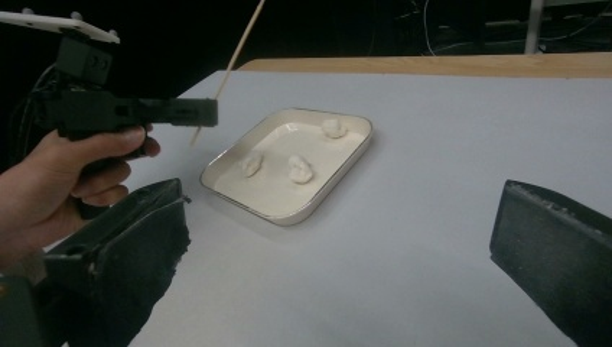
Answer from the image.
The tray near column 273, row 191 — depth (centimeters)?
About 30.6 cm.
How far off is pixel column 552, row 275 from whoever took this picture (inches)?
About 2.8 in.
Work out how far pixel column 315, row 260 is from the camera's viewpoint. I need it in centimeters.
About 23.3 cm.
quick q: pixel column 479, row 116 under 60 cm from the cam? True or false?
True.
